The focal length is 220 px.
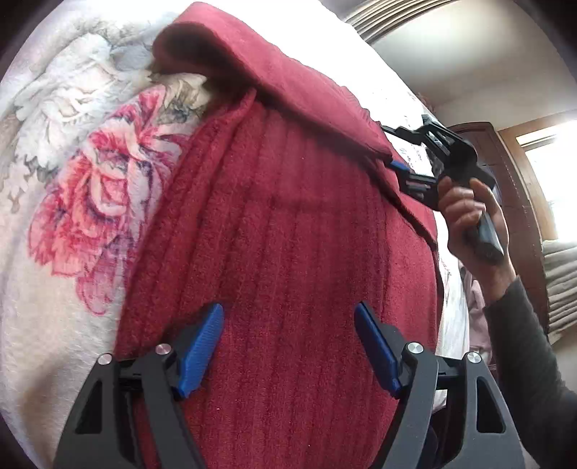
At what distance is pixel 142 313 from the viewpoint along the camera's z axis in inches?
3.24

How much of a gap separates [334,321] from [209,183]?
0.133 metres

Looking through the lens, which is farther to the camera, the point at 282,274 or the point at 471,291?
the point at 471,291

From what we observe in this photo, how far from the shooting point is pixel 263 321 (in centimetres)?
12.6

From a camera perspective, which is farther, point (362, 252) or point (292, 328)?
point (362, 252)

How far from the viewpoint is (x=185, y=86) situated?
0.365ft

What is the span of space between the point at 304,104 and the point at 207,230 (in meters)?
0.167

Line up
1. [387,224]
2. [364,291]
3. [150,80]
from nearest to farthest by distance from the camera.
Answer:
1. [150,80]
2. [364,291]
3. [387,224]

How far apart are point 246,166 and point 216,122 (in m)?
0.038

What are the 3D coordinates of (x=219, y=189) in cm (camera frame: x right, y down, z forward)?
(-4.0, -3.3, 12.5)

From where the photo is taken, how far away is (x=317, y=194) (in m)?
0.182

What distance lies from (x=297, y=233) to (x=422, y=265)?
0.873 feet

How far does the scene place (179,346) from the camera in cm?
7.1

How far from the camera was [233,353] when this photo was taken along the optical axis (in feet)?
0.361

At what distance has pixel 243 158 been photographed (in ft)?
0.465

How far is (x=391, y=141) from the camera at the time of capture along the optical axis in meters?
0.418

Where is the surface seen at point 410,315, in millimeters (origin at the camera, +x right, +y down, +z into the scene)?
(166, 96, 258)
